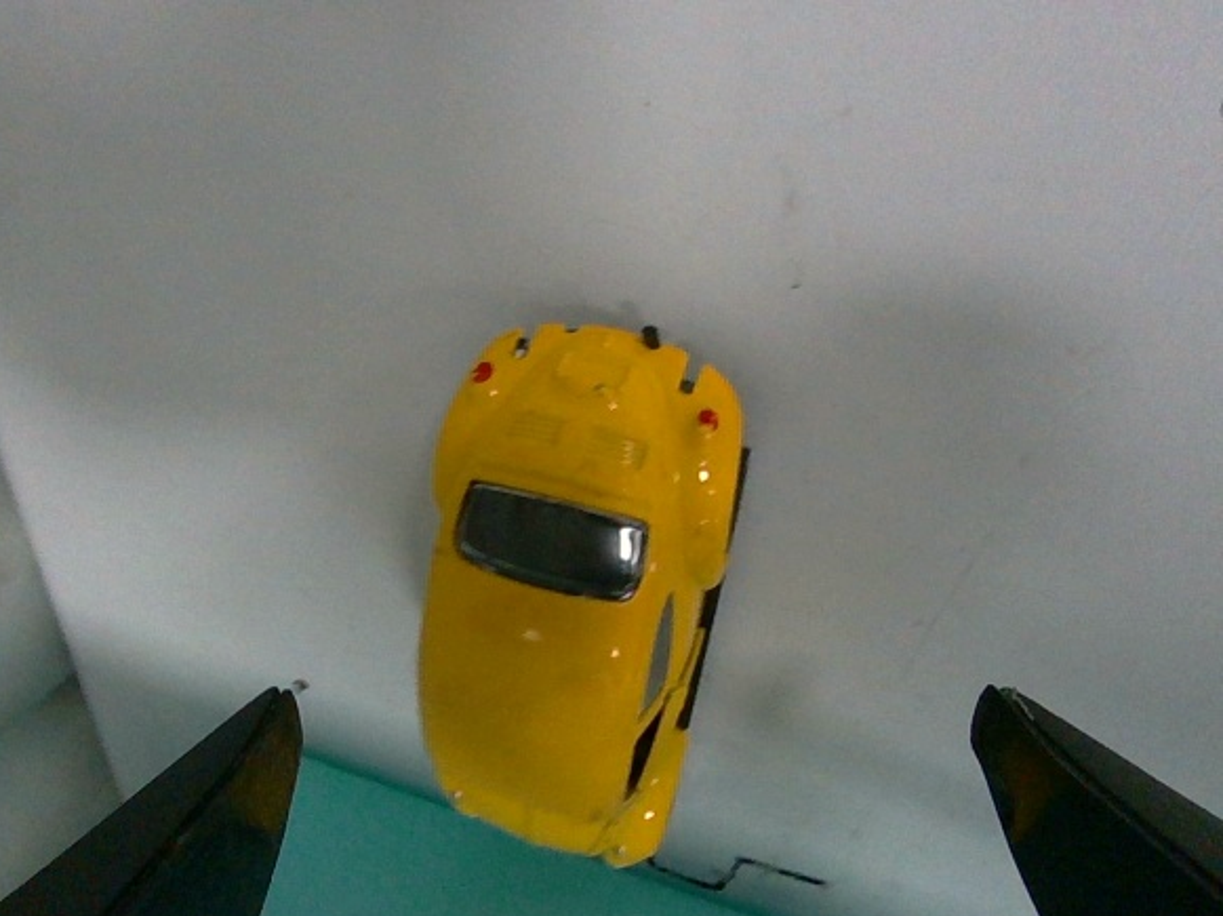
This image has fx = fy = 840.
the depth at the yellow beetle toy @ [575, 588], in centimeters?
10.5cm
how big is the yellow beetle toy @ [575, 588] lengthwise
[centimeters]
7.6cm
